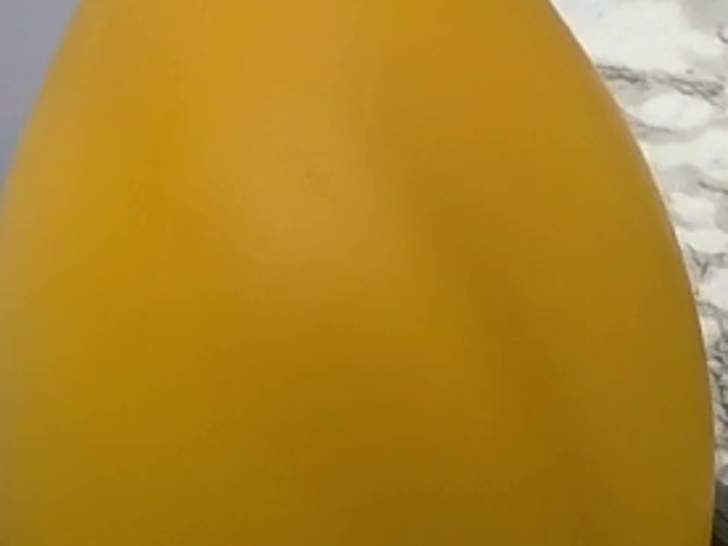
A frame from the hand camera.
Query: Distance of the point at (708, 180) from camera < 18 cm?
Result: nope
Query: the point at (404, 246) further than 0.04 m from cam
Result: yep
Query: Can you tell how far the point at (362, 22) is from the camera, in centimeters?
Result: 6.9
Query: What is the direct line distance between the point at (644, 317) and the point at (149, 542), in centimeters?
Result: 4.0
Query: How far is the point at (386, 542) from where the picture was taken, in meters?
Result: 0.071
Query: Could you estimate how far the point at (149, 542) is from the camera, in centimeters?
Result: 7.2
